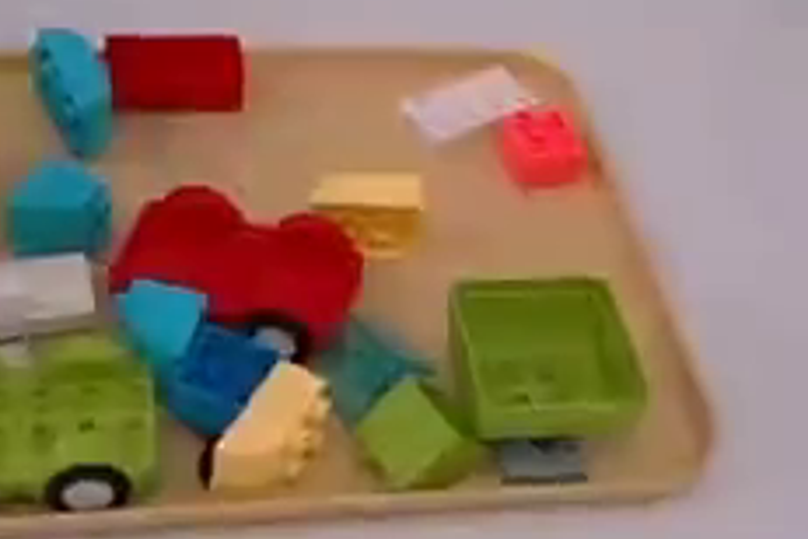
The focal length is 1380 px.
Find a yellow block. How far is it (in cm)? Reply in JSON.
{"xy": [383, 208], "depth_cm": 57.4}
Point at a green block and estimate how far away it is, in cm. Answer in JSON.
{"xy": [421, 453], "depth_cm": 49.1}
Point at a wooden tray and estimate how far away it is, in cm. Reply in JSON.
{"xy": [320, 113], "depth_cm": 66.2}
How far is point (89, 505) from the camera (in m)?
0.474
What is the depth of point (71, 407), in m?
0.487
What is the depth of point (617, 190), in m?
0.635
